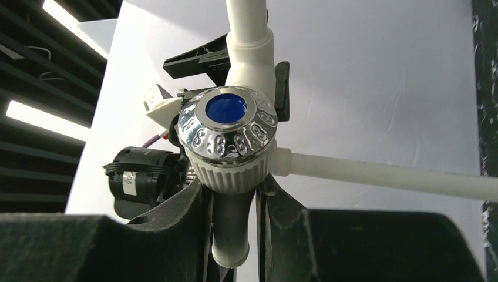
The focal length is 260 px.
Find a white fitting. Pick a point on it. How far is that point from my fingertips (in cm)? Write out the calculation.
Where the fingertips would meet: at (236, 173), depth ≈ 14.9 cm
White fitting: at (384, 175), depth ≈ 26.4 cm
Ahead = object depth - fingertip depth = 26.4 - 14.9 = 11.5 cm
Right of the fingertips ≈ 14.9 cm
Down from the fingertips ≈ 1.6 cm
Straight-line distance = √(ahead² + right² + down²) = √(11.5² + 14.9² + 1.6²) = 18.9 cm
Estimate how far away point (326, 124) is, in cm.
60.0
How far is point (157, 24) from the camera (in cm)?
76.3
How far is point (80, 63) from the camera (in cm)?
198.4
